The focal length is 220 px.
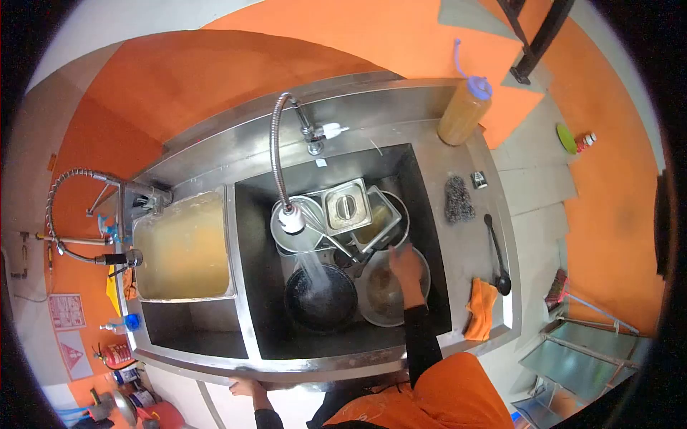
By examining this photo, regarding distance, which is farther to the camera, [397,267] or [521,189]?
[521,189]

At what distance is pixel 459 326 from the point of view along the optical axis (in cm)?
44.3

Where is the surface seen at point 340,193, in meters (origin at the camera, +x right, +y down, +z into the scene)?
(0.015, -0.108, 0.761)

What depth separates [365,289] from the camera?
738 mm

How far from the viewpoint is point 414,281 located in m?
0.44

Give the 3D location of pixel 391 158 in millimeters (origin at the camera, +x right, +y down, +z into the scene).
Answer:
(175, -205, 645)

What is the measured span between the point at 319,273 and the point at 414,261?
0.36 metres

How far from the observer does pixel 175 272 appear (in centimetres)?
71.2

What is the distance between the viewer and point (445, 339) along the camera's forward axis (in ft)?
1.45

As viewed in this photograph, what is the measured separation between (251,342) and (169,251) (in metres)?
0.55

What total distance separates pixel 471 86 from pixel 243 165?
610 millimetres

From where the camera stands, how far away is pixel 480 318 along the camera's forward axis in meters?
0.41

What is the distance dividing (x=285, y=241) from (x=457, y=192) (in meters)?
0.56

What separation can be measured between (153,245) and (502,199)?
122.0 centimetres

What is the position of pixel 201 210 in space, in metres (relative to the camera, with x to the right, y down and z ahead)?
(-0.538, -0.054, 0.765)

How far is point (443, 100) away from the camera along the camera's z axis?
1.649 ft

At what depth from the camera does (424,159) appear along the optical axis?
20.98 inches

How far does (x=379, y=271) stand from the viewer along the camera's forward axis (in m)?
0.75

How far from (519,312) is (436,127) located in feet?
1.89
